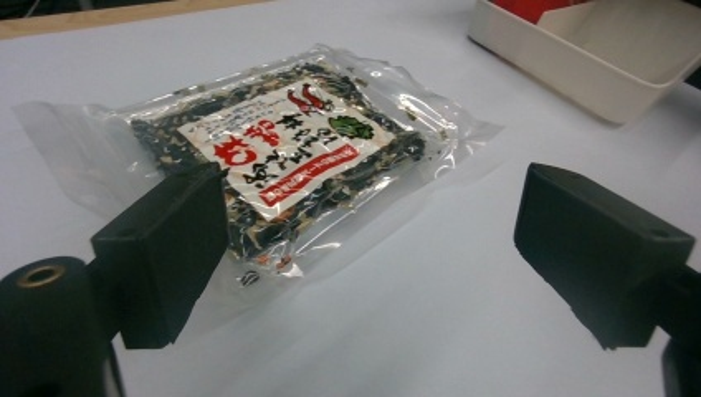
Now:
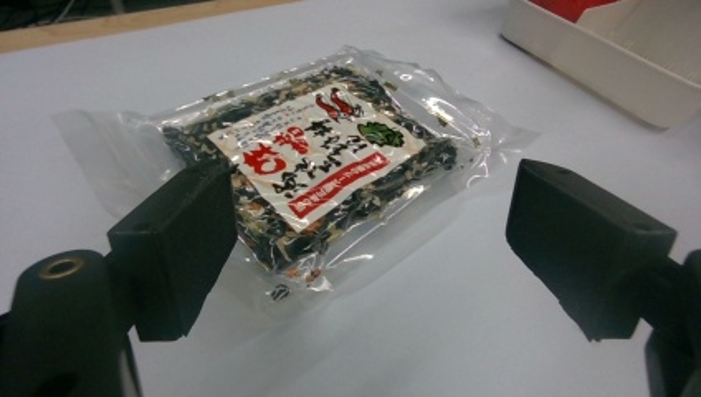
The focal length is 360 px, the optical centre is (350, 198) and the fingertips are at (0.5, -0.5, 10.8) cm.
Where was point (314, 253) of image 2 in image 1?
[285, 241]
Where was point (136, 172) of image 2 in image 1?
[102, 164]
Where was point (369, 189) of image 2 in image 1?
[339, 179]
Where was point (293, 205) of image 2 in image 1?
[263, 195]
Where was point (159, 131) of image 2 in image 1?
[128, 124]
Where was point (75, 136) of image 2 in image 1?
[38, 128]
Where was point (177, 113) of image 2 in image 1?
[146, 106]
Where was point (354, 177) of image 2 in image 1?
[324, 168]
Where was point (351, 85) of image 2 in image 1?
[322, 81]
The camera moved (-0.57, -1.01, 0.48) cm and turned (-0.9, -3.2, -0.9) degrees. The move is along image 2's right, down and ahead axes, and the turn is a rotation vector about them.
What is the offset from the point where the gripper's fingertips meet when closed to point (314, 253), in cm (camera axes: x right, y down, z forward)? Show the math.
Match in image 1: (285, 241)
Lens distortion: small
With the camera's turn undone = (285, 241) rotated by (0.9, 3.2, 0.9) degrees = (305, 234)
Disparity in y = 234 - 253 = -19 px
Pixels from centre = 234 - 198 = 36 px
Depth = (focal length · move down - pixels from centre · move ahead) / disparity = (360 · (-1.01) - 36 · 0.48) / (-19) = (-363.6 - 17.28) / (-19) = -380.88 / (-19) = 20.0 cm
Right of the camera = (x - centre x) · depth / focal length = (314 - 350) · 20.0 / 360 = -2.0 cm
Down from the camera = (y - centre y) · depth / focal length = (253 - 198) · 20.0 / 360 = 3.1 cm
Offset = (right, down, depth) - fingertips = (-2.0, 3.1, 20.0) - (0.5, -0.5, 10.8) = (-2.5, 3.6, 9.2) cm
If I closed now, would that point be between the fingertips? no
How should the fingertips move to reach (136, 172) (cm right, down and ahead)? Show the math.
Match in image 1: (102, 164)
Lens distortion: small
With the camera's turn undone = (102, 164) rotated by (0.9, 3.2, 0.9) degrees = (131, 156)
Disparity in y = 156 - 172 = -16 px
Pixels from centre = 156 - 198 = -42 px
Depth = (focal length · move down - pixels from centre · move ahead) / disparity = (360 · (-1.01) - (-42) · 0.48) / (-16) = (-363.6 - (-20.16)) / (-16) = -343.44 / (-16) = 21.5 cm
Right of the camera = (x - centre x) · depth / focal length = (136 - 350) · 21.5 / 360 = -12.8 cm
Down from the camera = (y - centre y) · depth / focal length = (172 - 198) · 21.5 / 360 = -1.6 cm
Offset = (right, down, depth) - fingertips = (-12.8, -1.6, 21.5) - (0.5, -0.5, 10.8) = (-13.3, -1.1, 10.7) cm
If I closed now, would that point be between the fingertips? no
